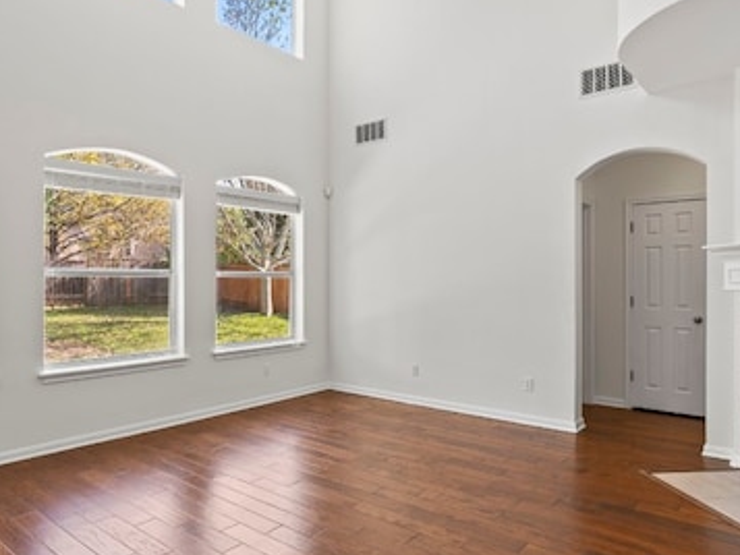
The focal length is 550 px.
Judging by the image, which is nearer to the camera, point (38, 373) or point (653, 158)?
point (38, 373)

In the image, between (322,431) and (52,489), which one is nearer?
(52,489)

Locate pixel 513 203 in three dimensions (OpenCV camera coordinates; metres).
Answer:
(1.29, -0.67, 5.09)

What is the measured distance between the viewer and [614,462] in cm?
393

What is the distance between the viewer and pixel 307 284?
20.4 ft

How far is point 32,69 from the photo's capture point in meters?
3.94

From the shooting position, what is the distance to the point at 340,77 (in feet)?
20.9

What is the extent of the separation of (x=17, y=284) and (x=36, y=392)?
2.65 ft

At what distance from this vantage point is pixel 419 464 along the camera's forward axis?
3.85 metres

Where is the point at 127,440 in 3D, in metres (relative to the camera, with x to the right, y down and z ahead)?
(-1.98, 1.33, 4.33)

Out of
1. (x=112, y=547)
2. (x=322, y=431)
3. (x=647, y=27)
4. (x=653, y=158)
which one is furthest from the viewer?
(x=653, y=158)

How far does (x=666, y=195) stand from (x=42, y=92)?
552 centimetres

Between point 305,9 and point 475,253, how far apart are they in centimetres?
344

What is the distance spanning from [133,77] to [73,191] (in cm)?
112

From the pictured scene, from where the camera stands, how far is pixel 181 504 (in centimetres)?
310

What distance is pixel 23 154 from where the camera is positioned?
3.89m

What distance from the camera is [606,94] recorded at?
4596 mm

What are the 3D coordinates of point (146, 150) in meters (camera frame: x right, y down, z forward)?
(-1.93, -1.09, 4.64)

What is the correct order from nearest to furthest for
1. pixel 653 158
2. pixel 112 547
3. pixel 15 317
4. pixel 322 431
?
pixel 112 547 → pixel 15 317 → pixel 322 431 → pixel 653 158

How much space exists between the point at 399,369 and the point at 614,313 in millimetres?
2294

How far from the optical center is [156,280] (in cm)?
487

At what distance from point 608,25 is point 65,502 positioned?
5206 mm

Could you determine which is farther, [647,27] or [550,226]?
[550,226]
